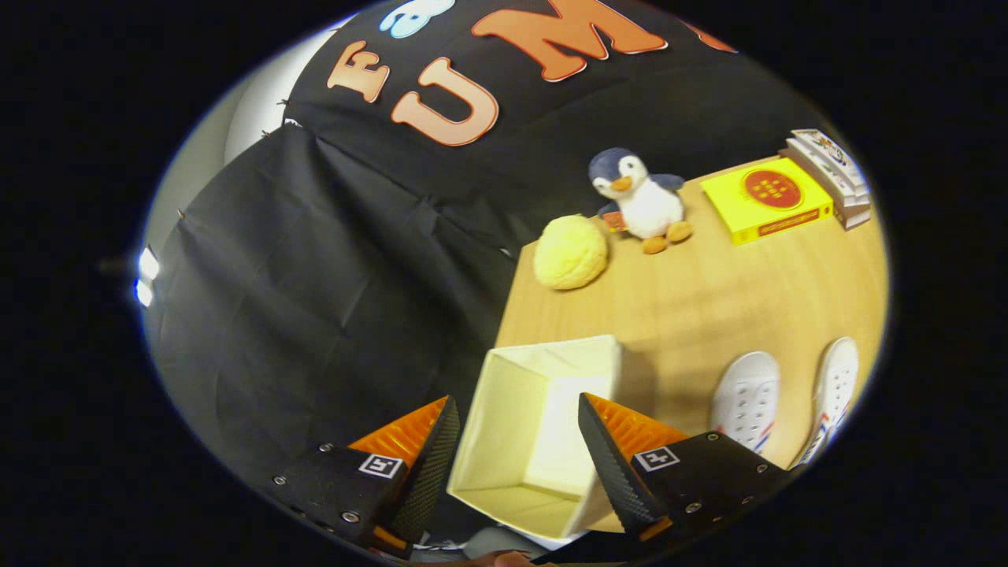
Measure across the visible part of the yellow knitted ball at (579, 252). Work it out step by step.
Real size ≈ 14.4 cm
Edges: (535, 252), (607, 252)
Size in pixels = 607 - 535 = 72 px
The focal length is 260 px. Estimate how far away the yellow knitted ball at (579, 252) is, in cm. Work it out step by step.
Distance from the camera = focal length · real size / size in pixels = 260 · 14.4 / 72 = 52.0 cm
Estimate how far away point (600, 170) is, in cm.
38.4
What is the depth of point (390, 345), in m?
0.770
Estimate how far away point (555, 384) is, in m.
0.420
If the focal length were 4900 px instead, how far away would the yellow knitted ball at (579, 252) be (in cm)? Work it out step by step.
Distance from the camera = focal length · real size / size in pixels = 4900 · 14.4 / 72 = 980.0 cm
